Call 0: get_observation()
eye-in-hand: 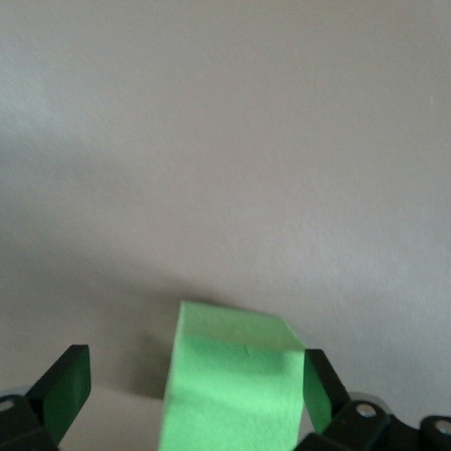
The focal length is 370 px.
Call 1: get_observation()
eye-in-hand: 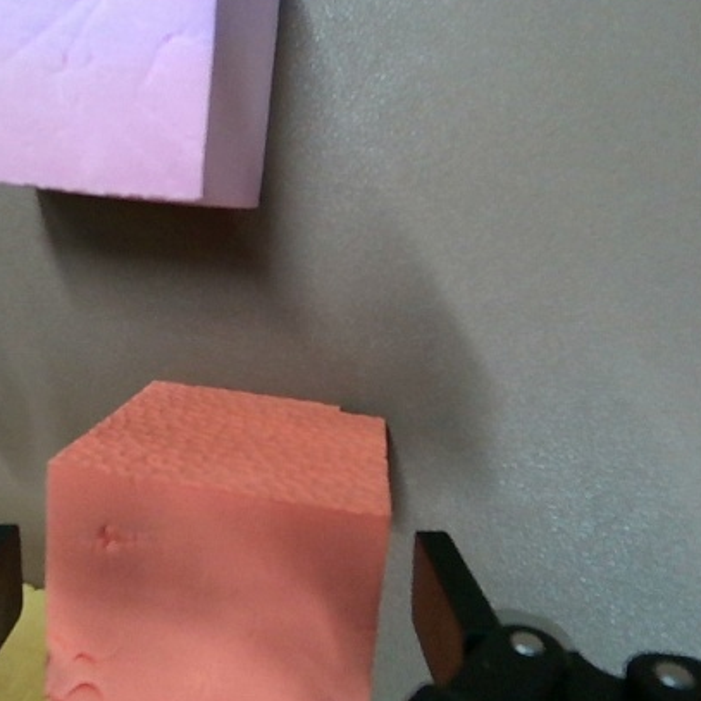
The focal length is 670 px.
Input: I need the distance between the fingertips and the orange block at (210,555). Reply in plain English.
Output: I estimate 56 mm.
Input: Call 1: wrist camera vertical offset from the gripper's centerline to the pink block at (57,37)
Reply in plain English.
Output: Moving 111 mm up aligns it.
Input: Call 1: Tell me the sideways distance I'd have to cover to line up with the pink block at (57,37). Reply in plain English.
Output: Roughly 22 mm to the left.
